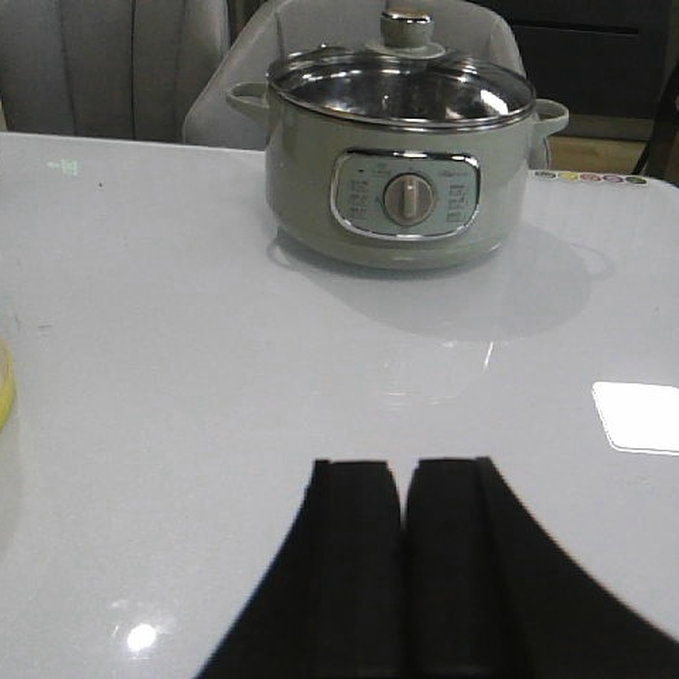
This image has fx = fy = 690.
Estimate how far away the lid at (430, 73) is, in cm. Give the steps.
Real span ≈ 22.1 cm
Edge pixels: (300, 53), (534, 90)
Span in the image = sqrt((534 - 300)^2 + (90 - 53)^2) = 237 px
Depth = focal length * real span / span in the image = 690 * 22.1 / 237 = 64.3 cm
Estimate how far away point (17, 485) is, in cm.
39.2
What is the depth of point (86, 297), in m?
0.554
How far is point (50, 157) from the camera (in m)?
0.777
